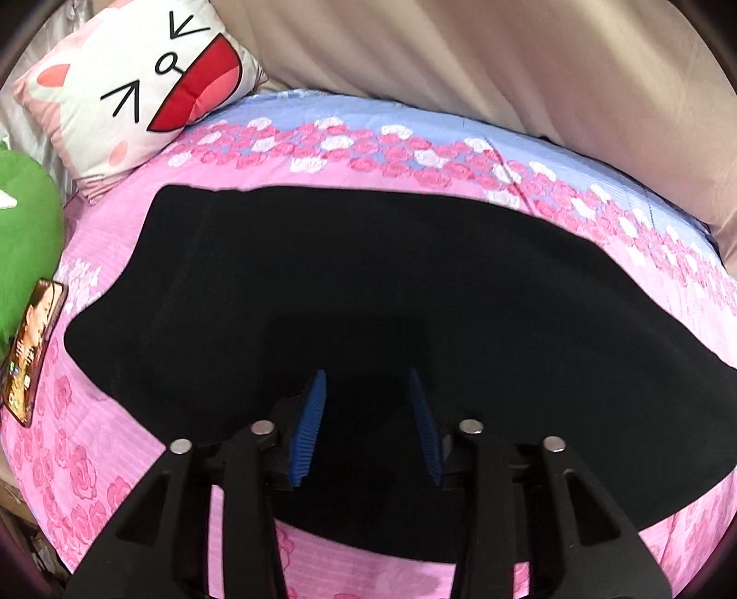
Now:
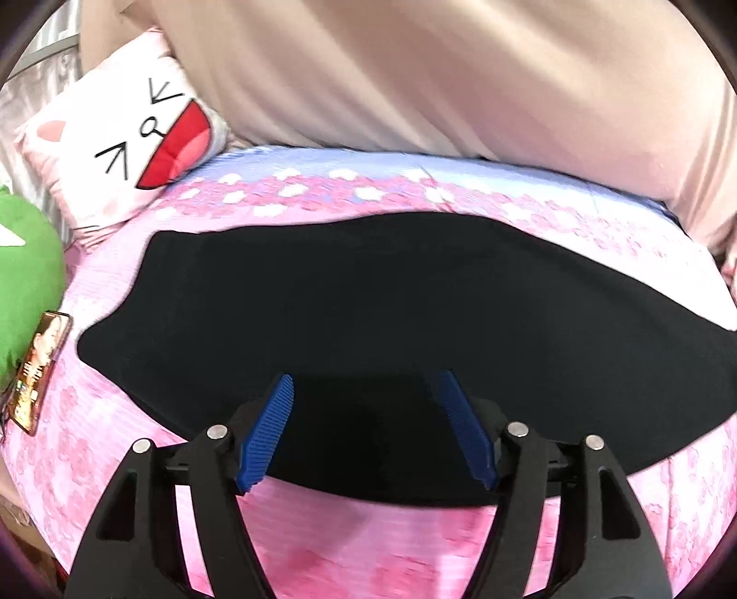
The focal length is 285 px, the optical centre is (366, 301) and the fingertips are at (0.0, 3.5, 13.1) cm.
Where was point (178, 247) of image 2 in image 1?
[192, 206]
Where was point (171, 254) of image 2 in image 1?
[183, 214]
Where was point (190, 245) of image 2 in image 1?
[206, 204]
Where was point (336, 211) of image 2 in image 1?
[389, 175]
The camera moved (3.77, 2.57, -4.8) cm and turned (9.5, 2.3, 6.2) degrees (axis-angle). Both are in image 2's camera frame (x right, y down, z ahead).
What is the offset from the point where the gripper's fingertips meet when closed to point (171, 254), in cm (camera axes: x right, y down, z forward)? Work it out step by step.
Same point in image 1: (183, 214)
Lens distortion: large, but it mostly cancels out here
Corrected for the turn = (183, 214) rotated by (-9.5, -2.3, -6.2) degrees = (167, 282)
Disparity in y = 282 - 254 = 28 px
Pixels from centre = 282 - 301 = -19 px
Depth = (focal length * move down - pixels from centre * move ahead) / disparity = (285 * 2.57 - (-19) * (-4.8)) / 28 = (732.45 - 91.2) / 28 = 641.25 / 28 = 22.9 cm
Right of the camera: about -19.2 cm
Down from the camera: about -4.6 cm
From the fingertips = (right, down, depth) - fingertips = (-19.2, -4.6, 22.9) - (0.0, 3.5, 13.1) = (-19.2, -8.1, 9.8) cm
Would the fingertips close on that exact spot? no
